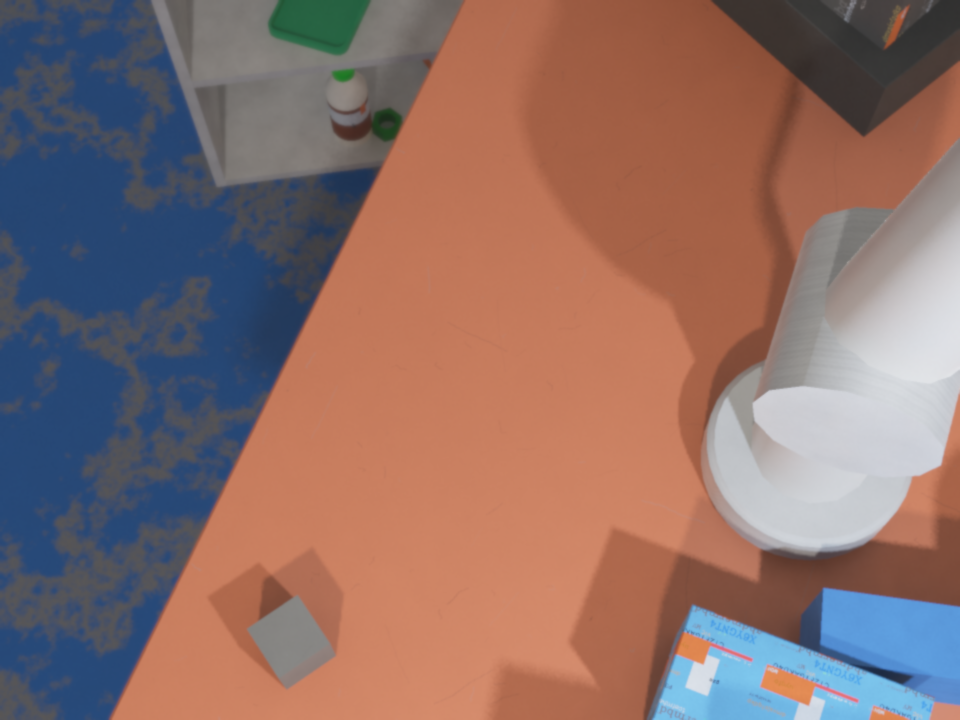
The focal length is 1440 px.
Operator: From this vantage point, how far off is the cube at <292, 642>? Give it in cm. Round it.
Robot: roughly 80 cm
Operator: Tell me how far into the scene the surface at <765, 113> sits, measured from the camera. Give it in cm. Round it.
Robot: roughly 98 cm
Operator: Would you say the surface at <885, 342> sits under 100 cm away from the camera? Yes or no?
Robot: yes
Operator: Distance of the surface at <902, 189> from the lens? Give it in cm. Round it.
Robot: roughly 95 cm
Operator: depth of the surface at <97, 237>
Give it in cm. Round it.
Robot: roughly 195 cm
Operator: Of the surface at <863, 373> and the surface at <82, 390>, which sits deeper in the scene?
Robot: the surface at <82, 390>
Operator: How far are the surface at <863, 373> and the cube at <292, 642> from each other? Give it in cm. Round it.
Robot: roughly 35 cm
